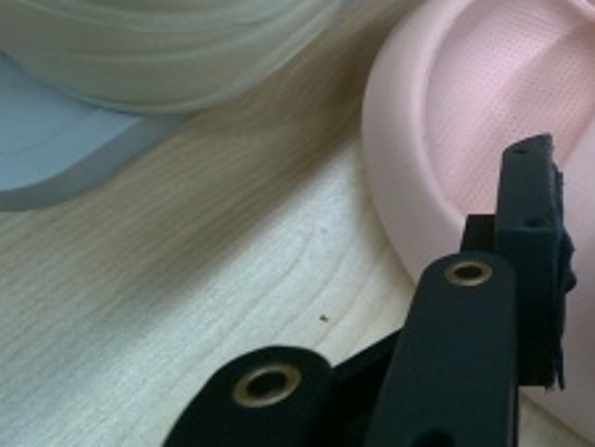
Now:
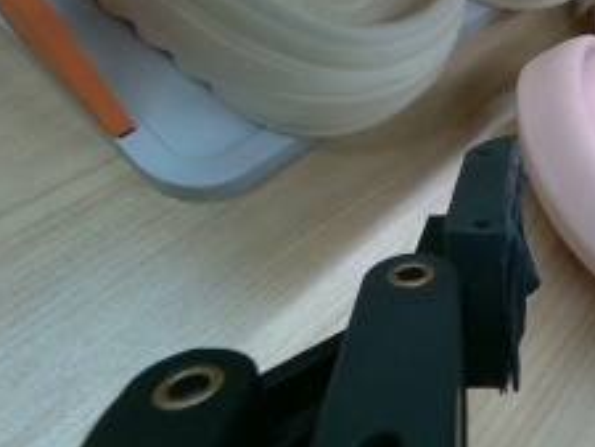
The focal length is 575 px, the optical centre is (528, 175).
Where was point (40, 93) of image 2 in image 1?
out of view
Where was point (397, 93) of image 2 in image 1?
[258, 45]
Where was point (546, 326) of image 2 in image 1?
hidden
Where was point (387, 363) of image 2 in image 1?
on the gripper
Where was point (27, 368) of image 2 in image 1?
out of view
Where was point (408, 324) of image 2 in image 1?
on the gripper
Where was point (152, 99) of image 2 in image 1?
out of view
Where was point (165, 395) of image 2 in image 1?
on the gripper
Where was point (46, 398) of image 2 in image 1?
out of view
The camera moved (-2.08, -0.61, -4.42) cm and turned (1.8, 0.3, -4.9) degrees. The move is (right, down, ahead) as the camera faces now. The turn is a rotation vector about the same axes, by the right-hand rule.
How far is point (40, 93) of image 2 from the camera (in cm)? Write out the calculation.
In image 1: out of view, so can't triangulate
Depth ≈ 17.9 cm
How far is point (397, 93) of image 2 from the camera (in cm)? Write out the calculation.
In image 1: (258, 45)
Lens distortion: small
Without the rotation = (258, 45) rotated by (-1.8, -0.3, 4.9) degrees = (268, 41)
Parallax in x = 268 − 397 = -129 px
Pixels from centre = 268 − 528 = -260 px
Depth = (focal length × move right − pixels from centre × move ahead) ÷ parallax = (575 × (-2.08) − (-260) × (-4.42)) ÷ (-129) = (-1196 − 1149.2) ÷ (-129) = -2345.2 ÷ (-129) = 18.2 cm
